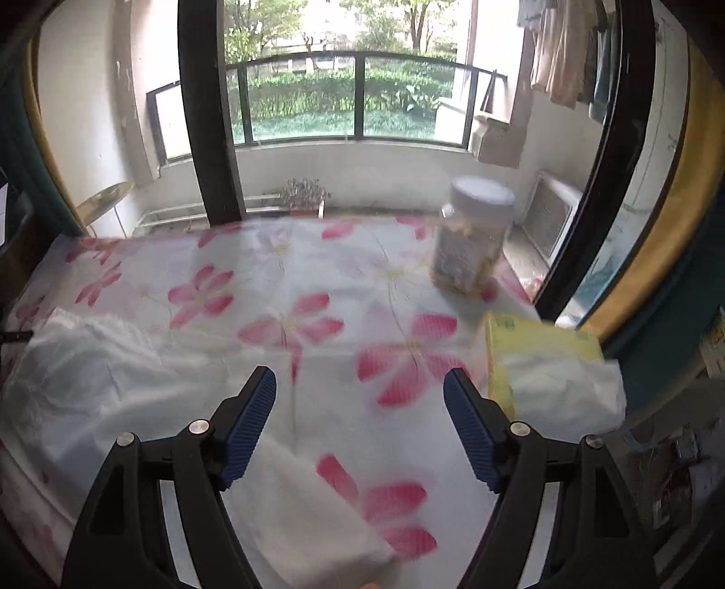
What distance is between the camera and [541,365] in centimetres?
16.4

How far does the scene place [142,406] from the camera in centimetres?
19.3

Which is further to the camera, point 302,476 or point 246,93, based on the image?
point 246,93

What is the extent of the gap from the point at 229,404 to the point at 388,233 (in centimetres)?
32.4

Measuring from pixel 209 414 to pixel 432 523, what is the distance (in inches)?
7.60

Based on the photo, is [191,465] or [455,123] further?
[455,123]

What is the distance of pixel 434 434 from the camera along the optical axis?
0.19 meters

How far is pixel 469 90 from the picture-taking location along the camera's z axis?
138.9cm

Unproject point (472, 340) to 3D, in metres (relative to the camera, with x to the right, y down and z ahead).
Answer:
(0.105, 0.038, 0.245)

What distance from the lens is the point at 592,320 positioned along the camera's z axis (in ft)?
1.65

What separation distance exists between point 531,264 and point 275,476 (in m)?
1.93

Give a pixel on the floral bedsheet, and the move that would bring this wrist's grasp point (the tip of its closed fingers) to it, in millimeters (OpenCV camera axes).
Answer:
[295, 281], offset (-74, -58, 179)

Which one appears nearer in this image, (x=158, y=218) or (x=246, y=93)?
(x=246, y=93)

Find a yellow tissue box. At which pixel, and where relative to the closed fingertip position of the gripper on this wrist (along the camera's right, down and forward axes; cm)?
(538,349), offset (13.2, 0.0, 4.6)

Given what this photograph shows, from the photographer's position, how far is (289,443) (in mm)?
185

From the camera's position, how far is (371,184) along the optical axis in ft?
5.84

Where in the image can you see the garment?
(91, 367)

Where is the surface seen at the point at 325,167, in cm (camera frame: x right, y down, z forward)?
(-23.3, -87.2, 168.3)

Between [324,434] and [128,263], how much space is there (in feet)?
1.42

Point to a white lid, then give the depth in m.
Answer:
(483, 193), 0.225 m

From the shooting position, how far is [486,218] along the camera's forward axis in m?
0.22
